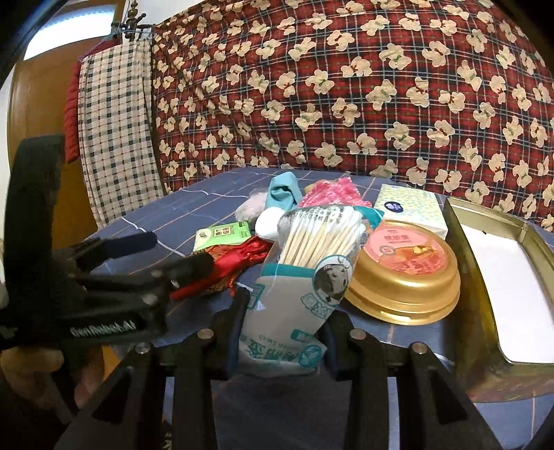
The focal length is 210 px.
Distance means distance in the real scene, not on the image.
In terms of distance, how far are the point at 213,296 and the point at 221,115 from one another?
668 mm

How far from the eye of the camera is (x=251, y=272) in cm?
21.2

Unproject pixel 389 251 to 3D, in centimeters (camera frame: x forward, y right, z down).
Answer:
(14.7, 8.3, 1.0)

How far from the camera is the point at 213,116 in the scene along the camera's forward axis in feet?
2.194

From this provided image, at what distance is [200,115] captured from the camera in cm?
69.9

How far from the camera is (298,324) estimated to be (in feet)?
0.276

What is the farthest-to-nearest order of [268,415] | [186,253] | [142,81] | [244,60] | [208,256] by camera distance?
[142,81]
[244,60]
[186,253]
[208,256]
[268,415]

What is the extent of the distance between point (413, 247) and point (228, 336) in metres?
0.151

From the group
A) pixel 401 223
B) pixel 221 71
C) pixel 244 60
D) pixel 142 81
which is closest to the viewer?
pixel 401 223

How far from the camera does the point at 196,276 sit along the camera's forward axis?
0.127 m

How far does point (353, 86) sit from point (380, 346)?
53.2 cm

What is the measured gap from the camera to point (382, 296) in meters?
0.125

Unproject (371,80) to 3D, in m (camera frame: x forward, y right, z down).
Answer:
(0.358, 0.213, -0.368)

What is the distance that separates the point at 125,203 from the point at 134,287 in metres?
1.013

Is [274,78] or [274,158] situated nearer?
[274,78]

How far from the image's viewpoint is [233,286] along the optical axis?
19.3 cm

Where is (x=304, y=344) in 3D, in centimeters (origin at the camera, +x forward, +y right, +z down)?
(8.2, 1.1, 4.5)

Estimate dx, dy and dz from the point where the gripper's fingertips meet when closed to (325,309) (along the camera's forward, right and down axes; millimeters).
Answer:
(-42, 19, -6)

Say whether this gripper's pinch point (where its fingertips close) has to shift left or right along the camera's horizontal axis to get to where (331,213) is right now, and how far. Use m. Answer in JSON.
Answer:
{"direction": "right", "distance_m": 0.026}

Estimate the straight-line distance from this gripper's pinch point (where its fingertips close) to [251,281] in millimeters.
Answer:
78

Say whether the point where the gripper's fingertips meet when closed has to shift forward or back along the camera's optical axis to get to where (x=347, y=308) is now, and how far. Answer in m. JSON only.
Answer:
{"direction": "forward", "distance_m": 0.038}

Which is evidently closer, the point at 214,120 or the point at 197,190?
the point at 197,190

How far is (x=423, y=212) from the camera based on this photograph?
199 mm

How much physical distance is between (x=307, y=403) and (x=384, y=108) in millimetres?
546

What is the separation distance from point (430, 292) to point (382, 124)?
455 mm

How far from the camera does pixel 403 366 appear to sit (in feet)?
0.203
